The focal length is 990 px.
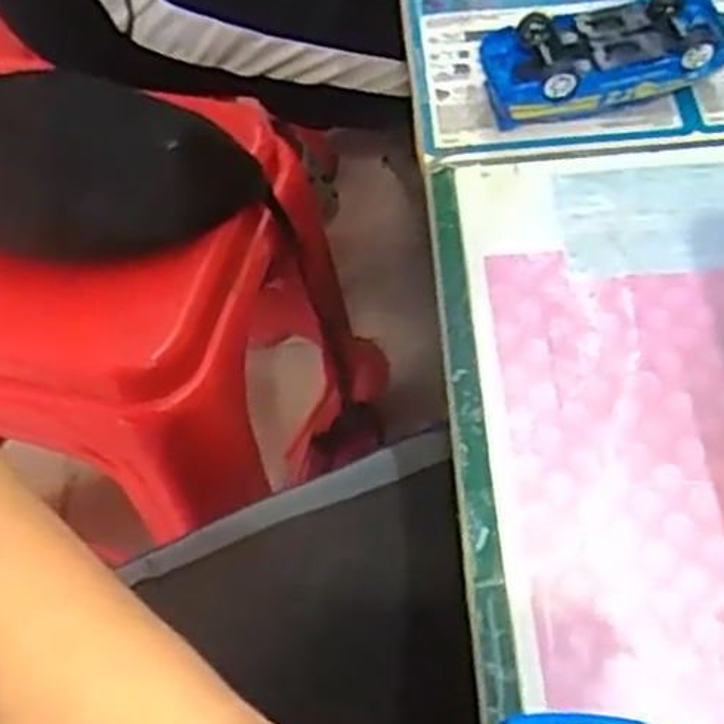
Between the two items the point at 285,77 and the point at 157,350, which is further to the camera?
the point at 285,77

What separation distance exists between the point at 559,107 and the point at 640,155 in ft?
0.17

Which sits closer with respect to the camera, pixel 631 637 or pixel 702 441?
pixel 631 637

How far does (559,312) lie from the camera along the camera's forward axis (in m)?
0.47

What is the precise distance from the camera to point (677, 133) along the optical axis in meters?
0.53

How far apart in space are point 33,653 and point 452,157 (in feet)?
1.07

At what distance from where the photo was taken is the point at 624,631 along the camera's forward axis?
0.39 metres

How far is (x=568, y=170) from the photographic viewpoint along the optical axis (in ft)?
1.71

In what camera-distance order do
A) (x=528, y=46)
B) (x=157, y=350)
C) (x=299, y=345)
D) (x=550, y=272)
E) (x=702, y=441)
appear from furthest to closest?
(x=299, y=345) → (x=157, y=350) → (x=528, y=46) → (x=550, y=272) → (x=702, y=441)

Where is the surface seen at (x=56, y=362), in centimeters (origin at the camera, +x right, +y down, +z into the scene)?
(-21.8, 0.0, 73.0)

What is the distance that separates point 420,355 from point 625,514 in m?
0.95

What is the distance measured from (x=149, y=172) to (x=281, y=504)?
0.33 meters

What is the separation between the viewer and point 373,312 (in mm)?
1385

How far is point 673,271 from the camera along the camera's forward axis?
1.600 ft

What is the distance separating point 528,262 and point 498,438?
0.10 meters

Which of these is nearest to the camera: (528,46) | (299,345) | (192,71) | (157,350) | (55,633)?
(55,633)

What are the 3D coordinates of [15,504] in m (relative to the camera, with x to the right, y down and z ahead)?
(-0.118, 0.048, 0.351)

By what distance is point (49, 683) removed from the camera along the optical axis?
0.31 m

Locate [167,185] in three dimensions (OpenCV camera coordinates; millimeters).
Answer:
(-151, -139, 780)

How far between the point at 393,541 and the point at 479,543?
0.11 metres

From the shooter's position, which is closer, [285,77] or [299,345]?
[285,77]

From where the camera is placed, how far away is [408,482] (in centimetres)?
54.4

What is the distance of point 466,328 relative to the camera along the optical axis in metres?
0.47
